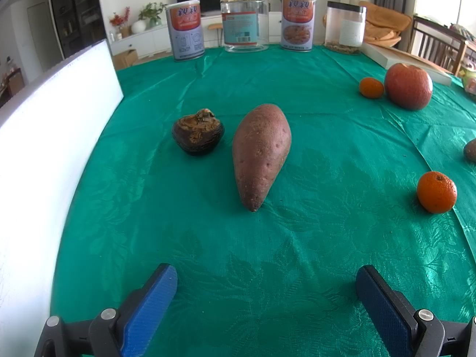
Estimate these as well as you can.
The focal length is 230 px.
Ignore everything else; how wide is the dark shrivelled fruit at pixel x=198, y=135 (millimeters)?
37 millimeters

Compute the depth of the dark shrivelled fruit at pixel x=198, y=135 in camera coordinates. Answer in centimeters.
15.8 centimeters

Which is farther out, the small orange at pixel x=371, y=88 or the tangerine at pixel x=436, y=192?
the small orange

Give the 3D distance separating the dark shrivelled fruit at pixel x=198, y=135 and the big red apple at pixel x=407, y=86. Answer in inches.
9.5 inches

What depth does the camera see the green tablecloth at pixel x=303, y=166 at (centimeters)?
16.2 centimeters

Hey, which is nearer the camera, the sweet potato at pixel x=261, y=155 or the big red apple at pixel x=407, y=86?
the sweet potato

